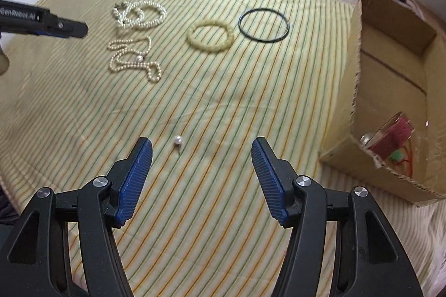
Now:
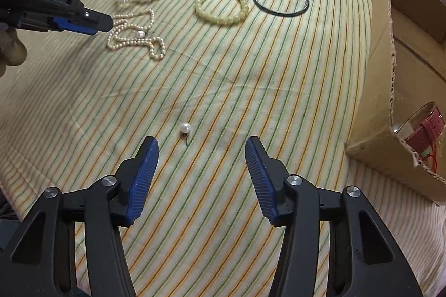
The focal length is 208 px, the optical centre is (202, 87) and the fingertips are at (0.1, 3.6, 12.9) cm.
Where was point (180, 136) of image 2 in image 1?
[174, 147]
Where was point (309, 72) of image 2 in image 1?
[285, 91]
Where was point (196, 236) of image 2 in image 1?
[187, 232]
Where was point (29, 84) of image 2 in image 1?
[34, 100]
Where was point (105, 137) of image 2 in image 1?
[108, 148]
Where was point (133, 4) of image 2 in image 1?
[132, 30]
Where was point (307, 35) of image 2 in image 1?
[285, 59]
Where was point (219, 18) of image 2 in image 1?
[208, 45]
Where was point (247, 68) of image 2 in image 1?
[231, 89]
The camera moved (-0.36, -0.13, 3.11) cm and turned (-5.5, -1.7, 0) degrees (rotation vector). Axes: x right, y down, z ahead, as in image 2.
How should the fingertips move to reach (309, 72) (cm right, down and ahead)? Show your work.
Same point in image 1: (285, 91)
Lens distortion: too large to triangulate
Depth ≈ 16.8 cm
Right of the camera ≈ 9.6 cm
Down from the camera ≈ -1.4 cm
Offset = (right, down, depth) - fingertips = (9.6, -1.4, 16.8) - (0.1, 3.6, 12.9) = (9.5, -5.0, 3.9) cm
Is that point where the fingertips would close? no
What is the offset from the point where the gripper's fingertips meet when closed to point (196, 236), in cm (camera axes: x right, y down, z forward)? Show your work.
Same point in image 1: (187, 232)
Lens distortion: noticeable, but triangulation still works here
With the camera's turn undone = (187, 232) rotated by (5.5, 1.7, 0) degrees = (194, 204)
Parallax in y = 204 - 236 = -32 px
Pixels from centre = 204 - 87 = 117 px
Depth = (focal length × move down - pixels from centre × move ahead) / parallax = (208 × (-0.13) - 117 × 3.11) / (-32) = (-27.04 - 363.87) / (-32) = -390.91 / (-32) = 12.2 cm
Right of the camera ≈ -0.4 cm
Down from the camera ≈ 10.8 cm
Offset = (right, down, depth) - fingertips = (-0.4, 10.8, 12.2) - (0.1, 3.6, 12.9) = (-0.5, 7.2, -0.7) cm
Is that point where the fingertips would close? no
